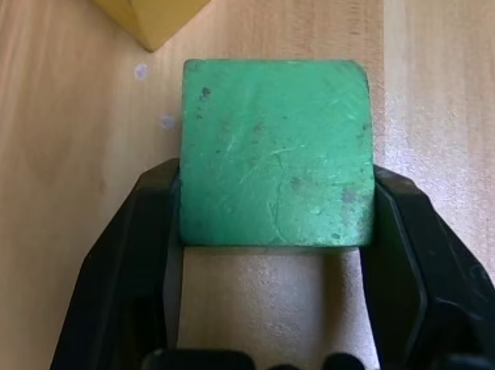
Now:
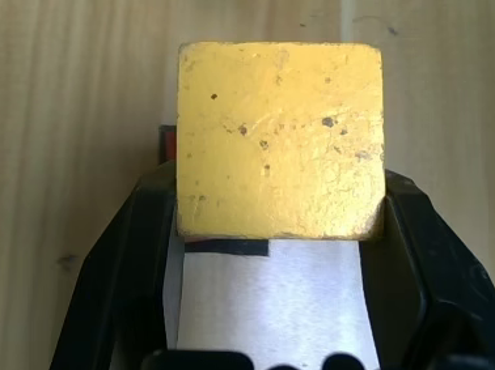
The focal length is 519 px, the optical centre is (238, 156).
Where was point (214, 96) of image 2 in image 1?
moved
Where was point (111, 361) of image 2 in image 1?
on the gripper
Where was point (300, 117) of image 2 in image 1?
moved
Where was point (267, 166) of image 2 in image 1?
moved
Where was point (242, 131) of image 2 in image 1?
moved
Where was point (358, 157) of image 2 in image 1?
moved
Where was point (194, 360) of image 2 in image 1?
on the gripper
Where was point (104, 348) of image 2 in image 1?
on the gripper
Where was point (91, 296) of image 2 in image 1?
on the gripper
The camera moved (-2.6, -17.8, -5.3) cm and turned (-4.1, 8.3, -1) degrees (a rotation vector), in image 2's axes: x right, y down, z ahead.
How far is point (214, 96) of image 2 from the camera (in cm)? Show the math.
In image 1: it moved, so can't triangulate
Depth: about 10.5 cm
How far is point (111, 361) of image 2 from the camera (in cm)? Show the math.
In image 1: it moves with the camera, so can't triangulate
Depth: about 7.0 cm
